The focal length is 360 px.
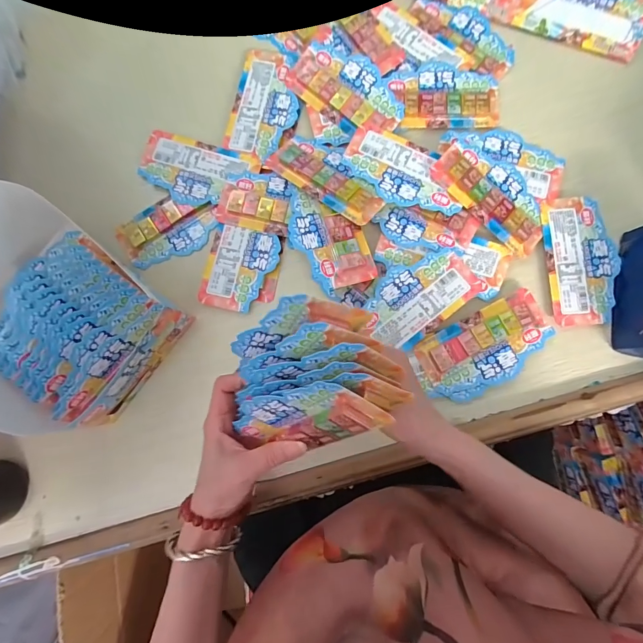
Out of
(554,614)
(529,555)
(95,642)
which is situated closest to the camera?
(554,614)

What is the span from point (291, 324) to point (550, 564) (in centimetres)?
27.9

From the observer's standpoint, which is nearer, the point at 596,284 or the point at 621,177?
the point at 596,284

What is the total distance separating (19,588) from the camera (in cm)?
82.7

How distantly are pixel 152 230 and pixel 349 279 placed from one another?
0.24 meters

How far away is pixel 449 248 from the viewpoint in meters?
0.41

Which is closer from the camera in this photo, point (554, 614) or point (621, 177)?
point (554, 614)

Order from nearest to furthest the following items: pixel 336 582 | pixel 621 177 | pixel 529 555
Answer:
1. pixel 336 582
2. pixel 529 555
3. pixel 621 177

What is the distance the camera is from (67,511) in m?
0.41

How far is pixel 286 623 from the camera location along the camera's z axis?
22.8cm

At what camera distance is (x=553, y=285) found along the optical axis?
16.02 inches

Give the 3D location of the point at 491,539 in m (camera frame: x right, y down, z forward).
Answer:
(0.139, 0.178, 0.295)

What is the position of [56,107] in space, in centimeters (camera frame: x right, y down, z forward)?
(-35.6, -28.7, 48.5)

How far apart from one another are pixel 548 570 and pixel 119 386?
1.320ft

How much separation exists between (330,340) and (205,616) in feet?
0.84

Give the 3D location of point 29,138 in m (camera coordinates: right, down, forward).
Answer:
(-0.375, -0.235, 0.465)

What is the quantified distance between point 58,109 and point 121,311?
1.093 ft

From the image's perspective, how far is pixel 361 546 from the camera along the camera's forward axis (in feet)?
0.88

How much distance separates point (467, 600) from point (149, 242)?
44.5 centimetres

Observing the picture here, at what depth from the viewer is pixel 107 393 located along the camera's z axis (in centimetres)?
34.4

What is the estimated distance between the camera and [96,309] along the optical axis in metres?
0.37

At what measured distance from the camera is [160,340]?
37.6cm

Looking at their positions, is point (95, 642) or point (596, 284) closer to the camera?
point (596, 284)
